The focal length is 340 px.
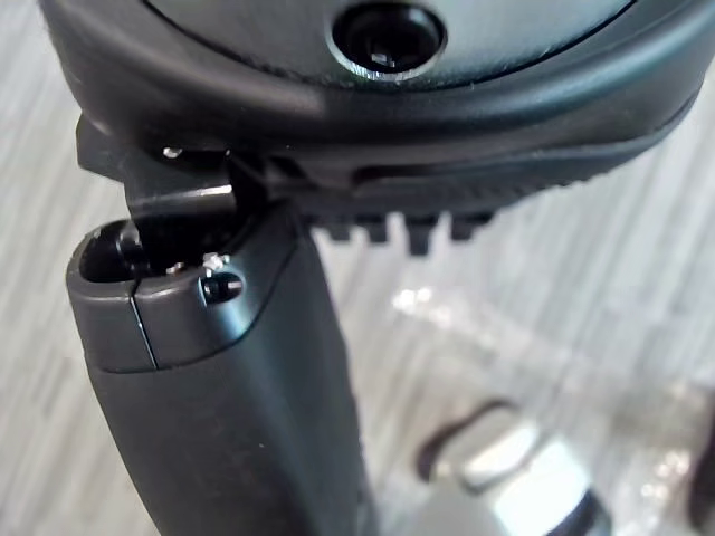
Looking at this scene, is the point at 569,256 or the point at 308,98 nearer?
the point at 308,98

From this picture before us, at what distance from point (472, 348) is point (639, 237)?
320mm

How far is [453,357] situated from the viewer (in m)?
0.625

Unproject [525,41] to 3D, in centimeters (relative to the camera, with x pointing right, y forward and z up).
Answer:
(2.1, 4.5, 3.1)

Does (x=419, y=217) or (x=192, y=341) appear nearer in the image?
(x=192, y=341)

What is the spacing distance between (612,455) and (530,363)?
0.591 feet

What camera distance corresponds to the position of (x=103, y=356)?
0.050 m

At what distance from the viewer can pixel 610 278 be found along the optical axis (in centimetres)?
54.5

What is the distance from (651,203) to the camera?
20.85 inches

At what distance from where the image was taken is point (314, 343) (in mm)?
73

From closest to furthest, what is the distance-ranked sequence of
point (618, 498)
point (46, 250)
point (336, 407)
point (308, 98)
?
point (308, 98) → point (336, 407) → point (618, 498) → point (46, 250)

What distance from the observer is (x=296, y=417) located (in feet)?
0.213

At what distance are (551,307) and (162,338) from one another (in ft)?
2.063

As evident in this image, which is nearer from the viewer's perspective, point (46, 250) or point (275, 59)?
point (275, 59)

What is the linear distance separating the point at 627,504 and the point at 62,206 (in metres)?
1.242

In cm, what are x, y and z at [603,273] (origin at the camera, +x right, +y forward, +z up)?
(38.9, 54.9, 0.0)

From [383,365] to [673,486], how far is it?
48.5cm

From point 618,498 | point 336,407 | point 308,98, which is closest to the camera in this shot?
point 308,98

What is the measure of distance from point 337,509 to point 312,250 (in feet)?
0.205

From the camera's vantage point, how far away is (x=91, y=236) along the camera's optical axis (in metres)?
0.061

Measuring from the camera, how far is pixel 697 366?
499mm

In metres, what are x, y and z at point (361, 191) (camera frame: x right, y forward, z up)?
(-0.001, 0.069, 0.017)

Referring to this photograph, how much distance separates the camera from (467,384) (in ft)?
2.013
